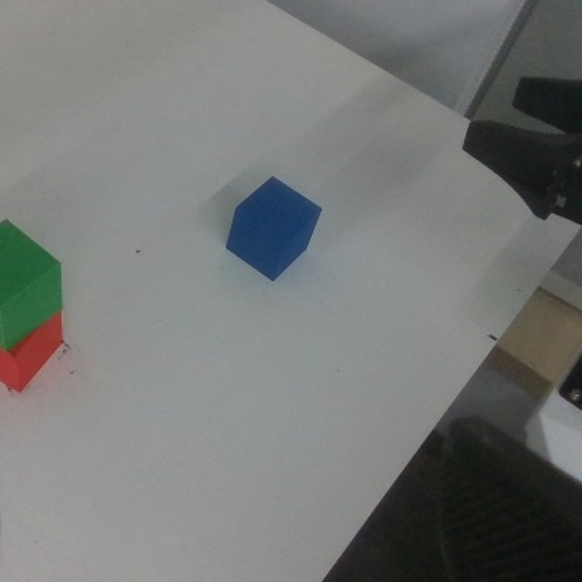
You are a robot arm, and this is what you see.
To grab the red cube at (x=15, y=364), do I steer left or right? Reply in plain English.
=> My answer: left.
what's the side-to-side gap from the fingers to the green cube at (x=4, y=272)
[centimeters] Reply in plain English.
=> Something like 11.4 centimeters to the left.
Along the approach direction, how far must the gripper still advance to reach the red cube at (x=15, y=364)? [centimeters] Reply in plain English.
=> 32.3 centimeters forward.
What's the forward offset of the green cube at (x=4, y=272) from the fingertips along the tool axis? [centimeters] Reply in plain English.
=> 30.6 centimeters forward.
